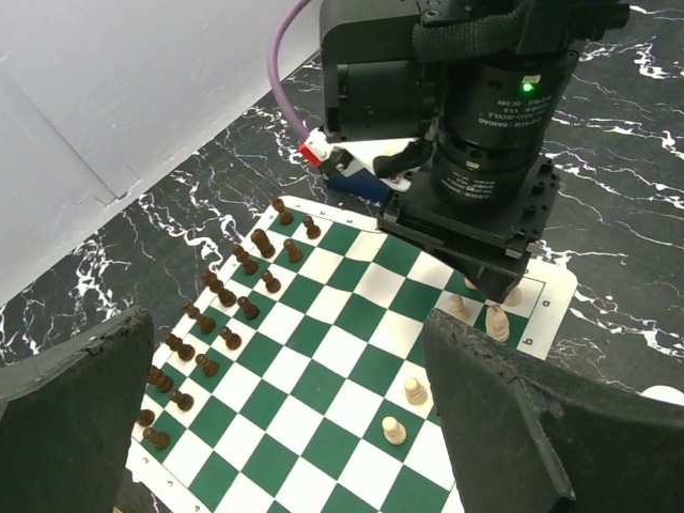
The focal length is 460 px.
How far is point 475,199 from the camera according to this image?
0.939 ft

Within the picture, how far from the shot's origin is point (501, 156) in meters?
0.257

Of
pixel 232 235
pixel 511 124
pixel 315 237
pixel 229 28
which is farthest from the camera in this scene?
pixel 229 28

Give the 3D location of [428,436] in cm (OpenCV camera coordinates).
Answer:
(6.4, 13.5, 35.2)

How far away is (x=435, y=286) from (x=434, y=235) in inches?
4.94

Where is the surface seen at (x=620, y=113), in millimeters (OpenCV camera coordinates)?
(276, -142, 490)

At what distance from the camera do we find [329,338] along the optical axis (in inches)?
16.71

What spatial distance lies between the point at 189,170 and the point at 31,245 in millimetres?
251

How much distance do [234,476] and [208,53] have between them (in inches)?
22.61

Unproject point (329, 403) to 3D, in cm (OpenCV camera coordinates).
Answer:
(-1.1, 12.3, 38.7)

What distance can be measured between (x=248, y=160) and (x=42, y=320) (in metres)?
0.346

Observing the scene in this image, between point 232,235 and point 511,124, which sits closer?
point 511,124

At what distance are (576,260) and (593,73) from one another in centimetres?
25.6

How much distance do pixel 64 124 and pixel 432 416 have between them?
0.574 metres

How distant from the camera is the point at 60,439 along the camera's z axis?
0.274ft

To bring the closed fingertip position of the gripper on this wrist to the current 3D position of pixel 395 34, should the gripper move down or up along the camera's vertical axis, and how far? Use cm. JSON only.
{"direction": "up", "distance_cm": 11.8}

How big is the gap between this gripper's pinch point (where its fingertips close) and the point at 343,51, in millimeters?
133

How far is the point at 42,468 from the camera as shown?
7.7 centimetres

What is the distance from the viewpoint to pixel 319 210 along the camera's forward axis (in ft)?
1.743

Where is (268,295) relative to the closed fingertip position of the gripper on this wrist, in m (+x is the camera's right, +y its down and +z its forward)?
(-0.059, 0.021, 0.328)

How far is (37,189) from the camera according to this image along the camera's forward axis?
0.592 meters

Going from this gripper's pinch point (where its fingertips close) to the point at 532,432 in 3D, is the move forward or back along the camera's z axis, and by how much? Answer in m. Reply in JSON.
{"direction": "back", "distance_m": 0.064}

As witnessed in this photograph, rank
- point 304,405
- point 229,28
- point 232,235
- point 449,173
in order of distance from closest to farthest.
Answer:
point 449,173
point 304,405
point 232,235
point 229,28

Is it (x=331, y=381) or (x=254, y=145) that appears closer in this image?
(x=331, y=381)

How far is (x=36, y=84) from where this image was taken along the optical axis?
1.771 ft

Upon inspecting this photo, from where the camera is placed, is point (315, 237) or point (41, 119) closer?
point (315, 237)

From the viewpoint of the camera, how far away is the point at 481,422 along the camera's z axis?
105 mm
